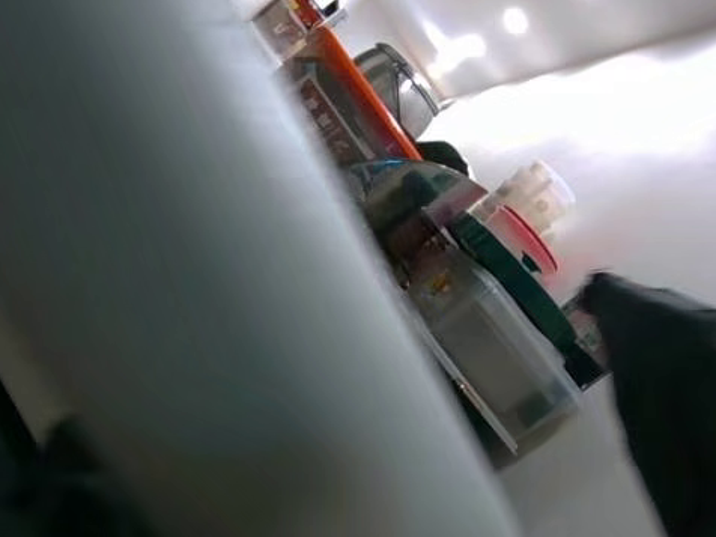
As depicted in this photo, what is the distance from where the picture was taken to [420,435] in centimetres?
6.2

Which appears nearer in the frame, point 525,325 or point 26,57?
point 26,57

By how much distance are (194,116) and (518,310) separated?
98.1 centimetres

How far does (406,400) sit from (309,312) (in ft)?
0.046

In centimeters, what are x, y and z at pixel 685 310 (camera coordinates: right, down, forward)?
(4.2, 0.5, 7.8)

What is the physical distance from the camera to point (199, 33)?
0.062 metres

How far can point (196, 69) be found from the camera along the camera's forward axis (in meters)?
0.061

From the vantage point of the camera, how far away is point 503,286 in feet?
3.319

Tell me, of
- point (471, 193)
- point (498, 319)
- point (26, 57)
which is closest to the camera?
point (26, 57)

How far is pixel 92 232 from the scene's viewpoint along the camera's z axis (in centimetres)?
5.5

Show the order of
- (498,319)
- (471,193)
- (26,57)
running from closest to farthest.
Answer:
(26,57) → (498,319) → (471,193)

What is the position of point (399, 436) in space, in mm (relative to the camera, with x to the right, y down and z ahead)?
(4, 17, 62)

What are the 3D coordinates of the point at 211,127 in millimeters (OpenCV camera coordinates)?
(-14, -14, 60)

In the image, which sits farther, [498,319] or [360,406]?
[498,319]

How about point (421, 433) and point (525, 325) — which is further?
point (525, 325)

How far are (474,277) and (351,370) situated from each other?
0.976m

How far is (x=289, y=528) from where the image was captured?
0.202 feet

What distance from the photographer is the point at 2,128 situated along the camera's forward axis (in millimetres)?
53

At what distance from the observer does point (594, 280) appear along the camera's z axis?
0.344ft

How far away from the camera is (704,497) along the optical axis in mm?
70

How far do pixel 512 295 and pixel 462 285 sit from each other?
83mm
